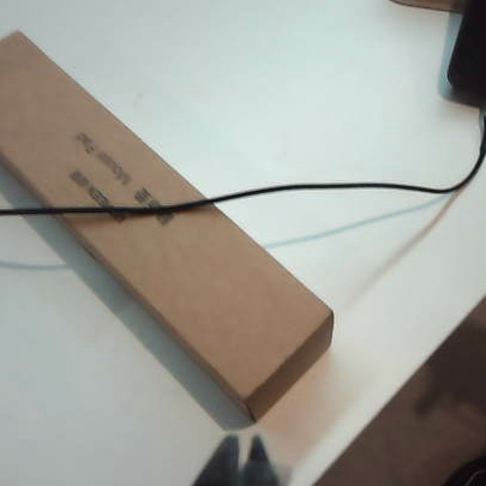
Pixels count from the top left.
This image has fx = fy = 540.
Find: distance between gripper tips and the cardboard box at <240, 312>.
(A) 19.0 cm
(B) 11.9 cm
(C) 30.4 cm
A
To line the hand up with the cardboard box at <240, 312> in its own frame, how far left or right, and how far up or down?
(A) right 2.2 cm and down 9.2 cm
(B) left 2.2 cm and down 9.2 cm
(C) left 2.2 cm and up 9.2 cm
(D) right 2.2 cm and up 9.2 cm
B
